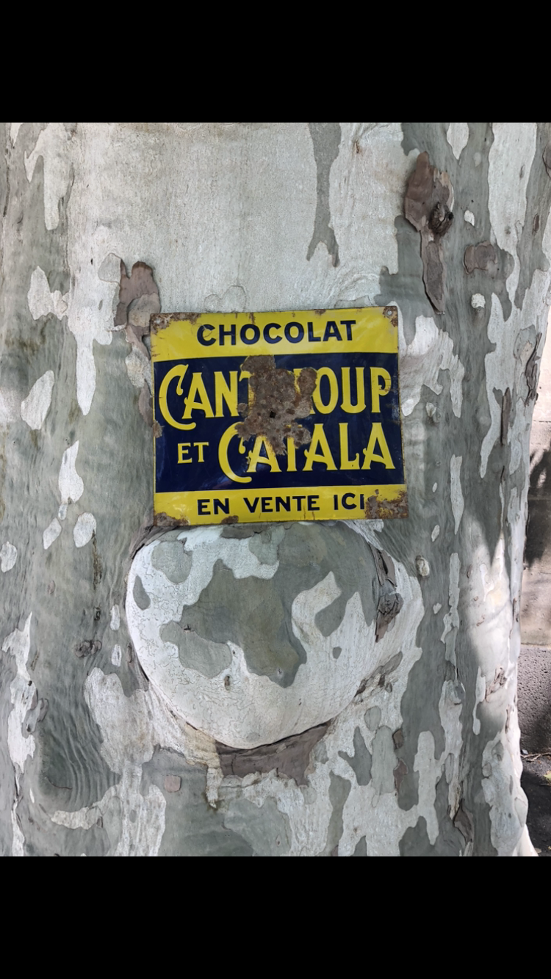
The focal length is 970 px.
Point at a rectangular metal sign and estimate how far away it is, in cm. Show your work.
Position in the image: (277, 416)
Endpoints: (155, 416), (398, 416)
Size in pixels = 398 - 155 = 243 px
Physical size: about 34.5 cm
Depth = focal length * physical size / size in pixels = 970 * 34.5 / 243 = 137.7 cm
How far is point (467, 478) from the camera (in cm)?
150.5
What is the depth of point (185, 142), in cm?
137.9
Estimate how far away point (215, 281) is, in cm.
138.2
